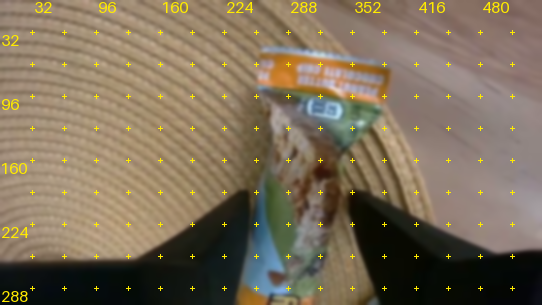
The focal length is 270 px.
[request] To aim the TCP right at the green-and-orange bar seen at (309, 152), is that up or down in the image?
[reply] Up
